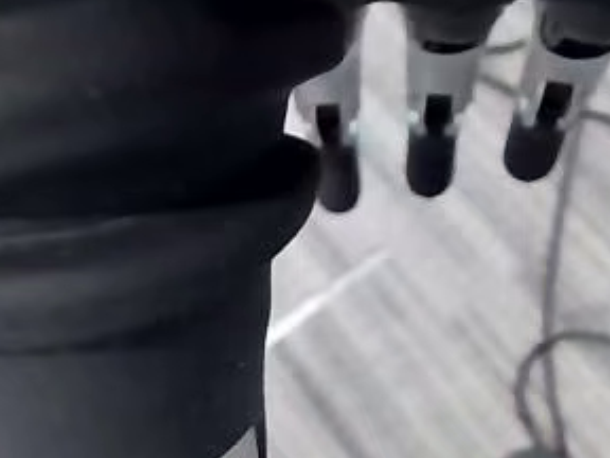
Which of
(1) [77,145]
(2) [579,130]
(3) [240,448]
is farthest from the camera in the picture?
(2) [579,130]

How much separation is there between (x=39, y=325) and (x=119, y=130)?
0.02m

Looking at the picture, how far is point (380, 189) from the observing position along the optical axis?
0.53 meters

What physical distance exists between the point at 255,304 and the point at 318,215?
1.511 feet

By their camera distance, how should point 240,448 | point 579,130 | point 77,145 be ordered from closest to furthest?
point 77,145 → point 240,448 → point 579,130

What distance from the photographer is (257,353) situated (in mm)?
114

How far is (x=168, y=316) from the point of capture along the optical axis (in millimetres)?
66

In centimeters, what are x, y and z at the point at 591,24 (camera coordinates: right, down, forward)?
(5.3, -3.8, 11.3)

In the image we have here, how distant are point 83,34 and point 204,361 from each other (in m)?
0.07

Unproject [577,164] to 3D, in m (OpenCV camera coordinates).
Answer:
(0.214, -0.051, 0.481)

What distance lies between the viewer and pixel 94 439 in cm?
10.8

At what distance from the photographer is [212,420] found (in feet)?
0.38

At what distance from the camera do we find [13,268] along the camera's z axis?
0.06m

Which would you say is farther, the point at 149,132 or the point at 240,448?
the point at 240,448

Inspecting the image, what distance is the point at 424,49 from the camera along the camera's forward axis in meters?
0.14

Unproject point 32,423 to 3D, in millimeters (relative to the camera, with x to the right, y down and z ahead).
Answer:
(-29, 21, 75)

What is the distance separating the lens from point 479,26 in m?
0.13

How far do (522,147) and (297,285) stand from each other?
0.35 meters

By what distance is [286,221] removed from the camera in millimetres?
63

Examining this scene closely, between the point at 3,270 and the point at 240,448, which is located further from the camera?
the point at 240,448

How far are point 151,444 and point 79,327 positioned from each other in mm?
57

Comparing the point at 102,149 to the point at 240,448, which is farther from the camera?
the point at 240,448

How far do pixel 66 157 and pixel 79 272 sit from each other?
0.037 ft
